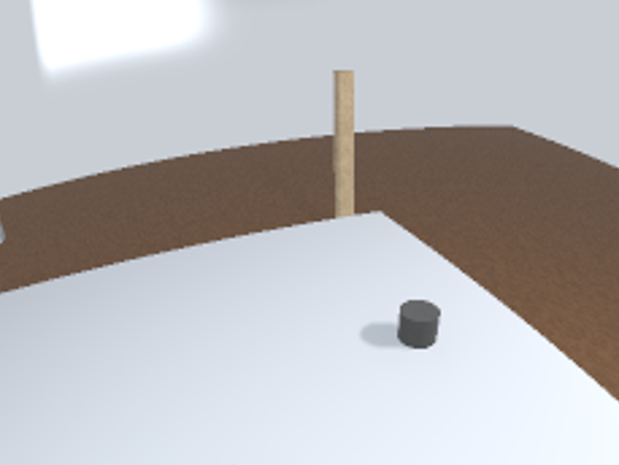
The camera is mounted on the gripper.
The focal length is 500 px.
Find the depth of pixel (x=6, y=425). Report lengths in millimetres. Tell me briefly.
The photo places pixel (x=6, y=425) at a depth of 432 millimetres.
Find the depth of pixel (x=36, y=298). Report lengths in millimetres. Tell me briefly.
The photo places pixel (x=36, y=298) at a depth of 675 millimetres.
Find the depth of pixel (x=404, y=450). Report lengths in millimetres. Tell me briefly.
The photo places pixel (x=404, y=450) at a depth of 405 millimetres.
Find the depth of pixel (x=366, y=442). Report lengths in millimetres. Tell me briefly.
The photo places pixel (x=366, y=442) at a depth of 416 millimetres.
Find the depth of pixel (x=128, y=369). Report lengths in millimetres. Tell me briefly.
The photo places pixel (x=128, y=369) at a depth of 519 millimetres.
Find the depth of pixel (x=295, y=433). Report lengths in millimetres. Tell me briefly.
The photo places pixel (x=295, y=433) at a depth of 428 millimetres.
